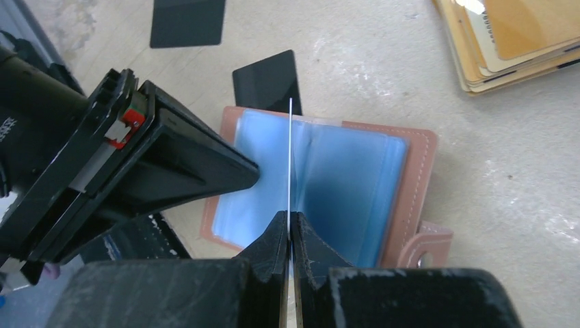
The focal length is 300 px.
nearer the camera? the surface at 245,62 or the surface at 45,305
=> The surface at 245,62
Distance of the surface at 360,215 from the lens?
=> 6.2 inches
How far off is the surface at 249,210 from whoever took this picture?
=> 7.8 inches
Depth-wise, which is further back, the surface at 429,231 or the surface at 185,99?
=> The surface at 185,99
